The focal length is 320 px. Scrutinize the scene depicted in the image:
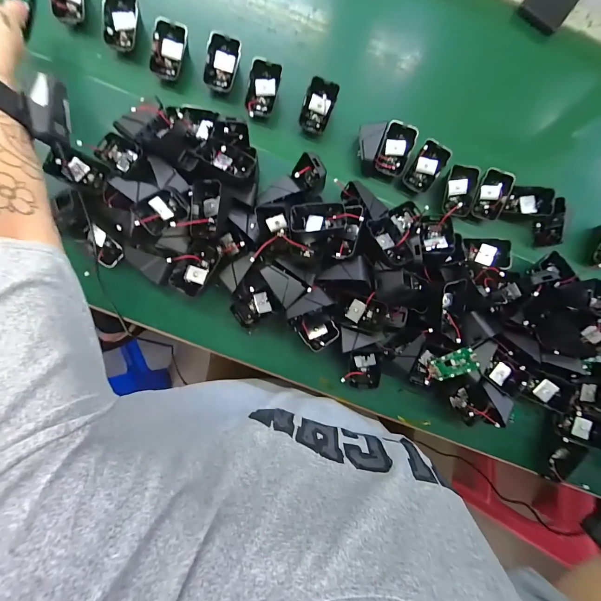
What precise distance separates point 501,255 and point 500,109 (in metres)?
0.558

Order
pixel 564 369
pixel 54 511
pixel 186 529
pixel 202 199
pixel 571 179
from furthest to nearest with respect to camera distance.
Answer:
pixel 571 179, pixel 564 369, pixel 202 199, pixel 186 529, pixel 54 511

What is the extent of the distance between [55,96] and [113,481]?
0.375 meters

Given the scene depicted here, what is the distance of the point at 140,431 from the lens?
24.4 cm

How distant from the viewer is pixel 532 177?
0.746 metres

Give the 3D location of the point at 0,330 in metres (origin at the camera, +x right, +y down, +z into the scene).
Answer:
(-0.193, 0.019, 0.208)

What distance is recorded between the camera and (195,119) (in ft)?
1.482

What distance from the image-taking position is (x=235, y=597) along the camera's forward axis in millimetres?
156

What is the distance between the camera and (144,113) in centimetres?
42.1

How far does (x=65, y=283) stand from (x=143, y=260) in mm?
154

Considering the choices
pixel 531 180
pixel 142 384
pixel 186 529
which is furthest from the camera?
pixel 142 384

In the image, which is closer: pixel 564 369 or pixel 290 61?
pixel 564 369

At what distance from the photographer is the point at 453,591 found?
0.197 metres

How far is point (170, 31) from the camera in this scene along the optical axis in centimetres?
44.7

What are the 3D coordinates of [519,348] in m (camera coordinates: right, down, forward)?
(0.296, 0.065, 0.436)

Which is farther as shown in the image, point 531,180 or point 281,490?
point 531,180

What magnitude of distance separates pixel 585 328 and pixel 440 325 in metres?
0.251

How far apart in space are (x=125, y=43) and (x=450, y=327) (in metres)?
0.598

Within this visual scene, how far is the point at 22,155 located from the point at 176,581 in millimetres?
371

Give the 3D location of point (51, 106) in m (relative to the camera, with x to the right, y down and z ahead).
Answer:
(-0.253, -0.197, 0.328)

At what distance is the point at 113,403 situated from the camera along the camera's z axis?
0.240 m

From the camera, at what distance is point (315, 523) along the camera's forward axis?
201mm

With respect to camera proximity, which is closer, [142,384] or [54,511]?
[54,511]
